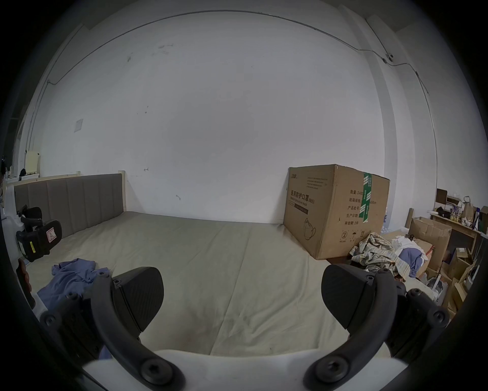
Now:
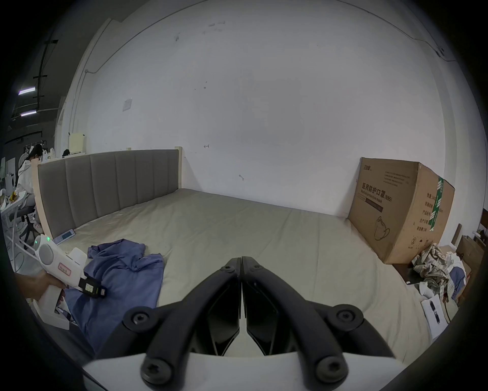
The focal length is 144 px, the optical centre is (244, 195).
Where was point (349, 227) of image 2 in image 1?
[282, 232]
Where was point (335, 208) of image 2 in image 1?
[269, 216]
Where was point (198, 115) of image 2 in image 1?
[139, 139]
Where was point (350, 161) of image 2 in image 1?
[278, 172]
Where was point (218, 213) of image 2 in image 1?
[156, 232]
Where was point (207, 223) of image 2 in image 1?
[145, 241]
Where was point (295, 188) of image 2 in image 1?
[228, 202]
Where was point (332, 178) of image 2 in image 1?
[261, 190]
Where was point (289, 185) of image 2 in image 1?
[222, 200]
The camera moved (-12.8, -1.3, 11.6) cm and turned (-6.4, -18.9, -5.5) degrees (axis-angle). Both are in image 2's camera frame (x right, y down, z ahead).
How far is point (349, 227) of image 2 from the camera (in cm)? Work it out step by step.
Match in image 1: (282, 232)
Lens distortion: too large to triangulate
Depth by eye: about 80.4 cm
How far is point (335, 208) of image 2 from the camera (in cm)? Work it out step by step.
Match in image 1: (269, 216)
Lens distortion: too large to triangulate
Depth by eye: about 100.9 cm
